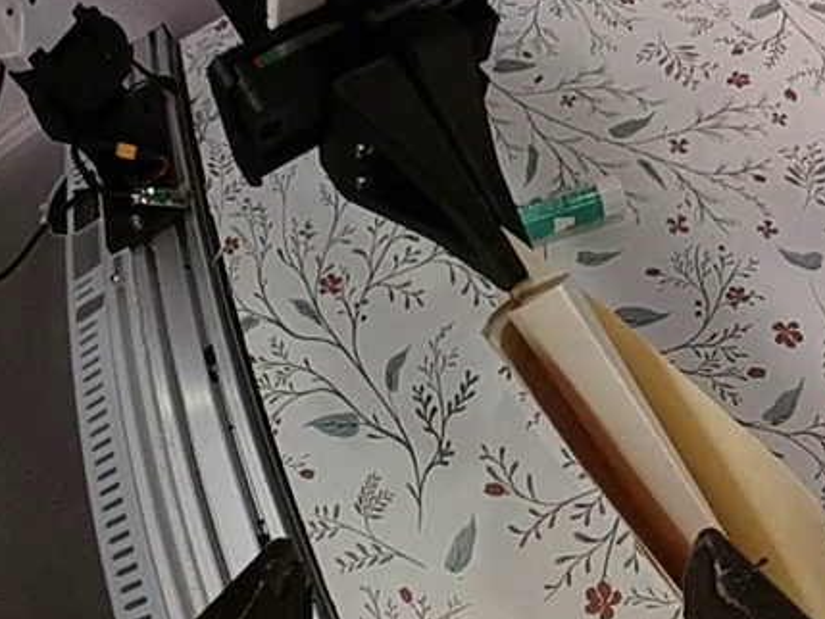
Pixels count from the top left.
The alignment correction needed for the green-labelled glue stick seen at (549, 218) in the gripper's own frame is 3.6 centimeters to the right and 6.5 centimeters down.
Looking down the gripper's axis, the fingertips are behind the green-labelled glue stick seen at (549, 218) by 28.1 centimeters.
